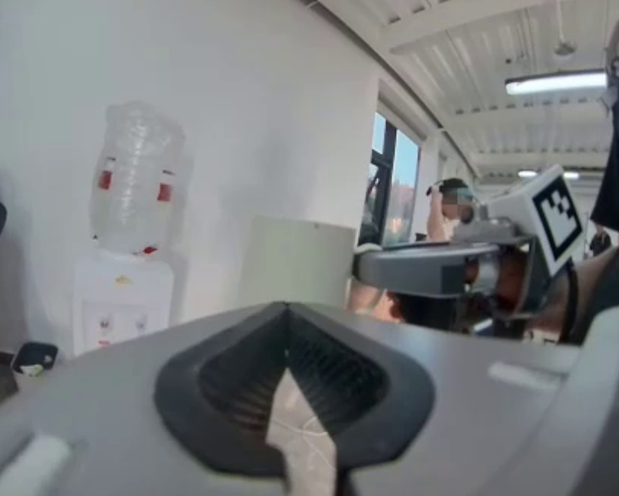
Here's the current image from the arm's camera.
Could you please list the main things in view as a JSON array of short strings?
["water dispenser", "large clear water bottle", "black gripper fingers", "pale cylindrical object", "black-and-white square marker", "window", "ceiling lights", "person in the background", "small dark-rimmed bin", "white wall"]

How far from the camera would you say the spot at column 316, row 78 is?
132.0 centimetres

Which one is closer to the lens, the spot at column 127, row 196 or the spot at column 241, row 264, in this image?
the spot at column 127, row 196

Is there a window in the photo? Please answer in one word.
Yes

ok so the spot at column 432, row 257 and the spot at column 208, row 104, which one is further away from the camera in this shot
the spot at column 208, row 104

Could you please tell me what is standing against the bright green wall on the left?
The wall is white; a water dispenser stands there.

how far away is the point at column 304, row 260 from the camera in this shot
15.1 centimetres

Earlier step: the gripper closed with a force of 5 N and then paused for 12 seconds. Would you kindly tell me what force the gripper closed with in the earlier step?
The gripper closed with a force of 5 N.

